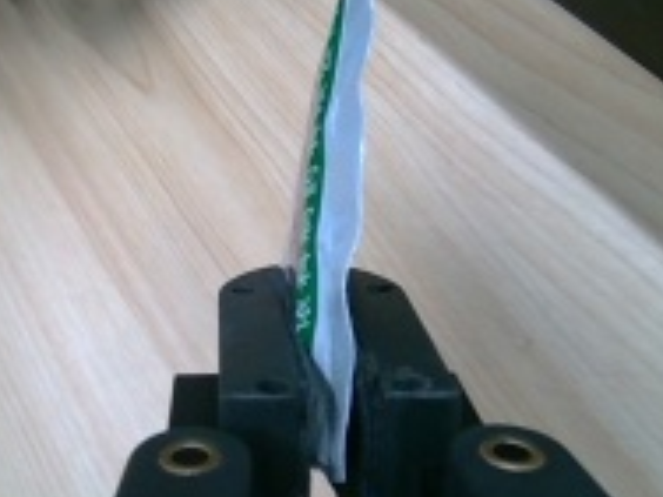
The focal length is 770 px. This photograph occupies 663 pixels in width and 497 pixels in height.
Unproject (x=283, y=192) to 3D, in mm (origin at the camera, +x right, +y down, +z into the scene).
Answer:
(-14, -16, 221)

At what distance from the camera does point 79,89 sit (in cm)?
25.2

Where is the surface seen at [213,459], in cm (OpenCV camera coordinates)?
(-1.1, 1.9, 6.8)

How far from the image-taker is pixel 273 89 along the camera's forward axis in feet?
0.773

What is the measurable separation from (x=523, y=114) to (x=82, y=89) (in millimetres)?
141

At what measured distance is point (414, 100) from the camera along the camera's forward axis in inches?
8.80

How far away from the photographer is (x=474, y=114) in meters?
0.218

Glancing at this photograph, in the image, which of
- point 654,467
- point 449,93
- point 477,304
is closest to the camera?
point 654,467

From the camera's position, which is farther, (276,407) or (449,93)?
(449,93)

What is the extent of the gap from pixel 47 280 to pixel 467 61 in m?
0.139

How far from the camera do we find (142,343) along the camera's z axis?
21.1 cm

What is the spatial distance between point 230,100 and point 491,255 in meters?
0.093

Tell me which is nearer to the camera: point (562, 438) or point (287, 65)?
point (562, 438)

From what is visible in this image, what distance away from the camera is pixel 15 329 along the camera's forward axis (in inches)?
8.70

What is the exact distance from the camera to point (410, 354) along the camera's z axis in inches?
3.28

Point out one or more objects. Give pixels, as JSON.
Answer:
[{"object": "thin sachet", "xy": [336, 149]}]

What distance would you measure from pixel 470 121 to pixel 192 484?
0.170m

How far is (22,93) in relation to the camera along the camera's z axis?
0.258 meters
